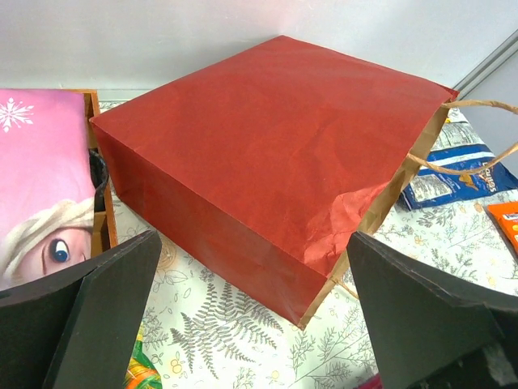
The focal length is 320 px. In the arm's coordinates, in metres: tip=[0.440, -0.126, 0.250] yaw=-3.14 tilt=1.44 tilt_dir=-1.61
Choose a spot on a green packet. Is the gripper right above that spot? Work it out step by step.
Green packet: pixel (142, 376)
Where the gripper would land: (186, 325)
Gap right in the image ~ -0.037 m
Gap up in the image ~ -0.050 m
Image right, in the arm's axes = (cos(yaw), sin(yaw)) = (cos(-3.14), sin(-3.14)) = (-1.000, -0.002)
Image up, in the arm's axes = (-sin(yaw), cos(yaw)) = (0.002, -1.000)
Move = gap right * image right + gap up * image up = -0.037 * (-1.000, -0.002) + (-0.050) * (0.002, -1.000) = (0.037, 0.050) m
Target = tip + move = (0.440, -0.126) + (0.037, 0.050) = (0.477, -0.076) m
Distance to move = sqrt(0.037**2 + 0.050**2) = 0.062 m
Lined up (within 0.02 m)? 0.062 >= 0.02, so no
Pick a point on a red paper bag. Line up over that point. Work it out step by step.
Red paper bag: pixel (269, 154)
Where the gripper would land: (186, 325)
Gap right in the image ~ 0.035 m
Gap up in the image ~ 0.116 m
Image right, in the arm's axes = (cos(yaw), sin(yaw)) = (cos(-3.14), sin(-3.14)) = (-1.000, -0.002)
Image up, in the arm's axes = (-sin(yaw), cos(yaw)) = (0.002, -1.000)
Move = gap right * image right + gap up * image up = 0.035 * (-1.000, -0.002) + 0.116 * (0.002, -1.000) = (-0.035, -0.116) m
Target = tip + move = (0.440, -0.126) + (-0.035, -0.116) = (0.405, -0.242) m
Distance to move = sqrt((-0.035)**2 + (-0.116)**2) = 0.121 m
Lined up before the move (within 0.02 m)? 0.121 >= 0.02, so no
